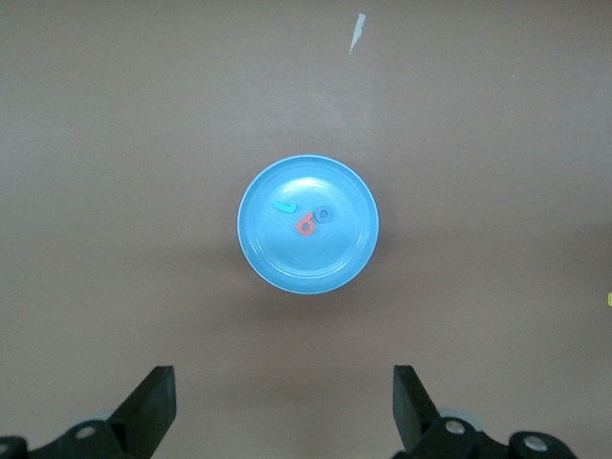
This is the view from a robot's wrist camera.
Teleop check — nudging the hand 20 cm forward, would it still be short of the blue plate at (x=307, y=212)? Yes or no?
yes
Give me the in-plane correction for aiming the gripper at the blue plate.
right by 0.7 cm; up by 6.0 cm
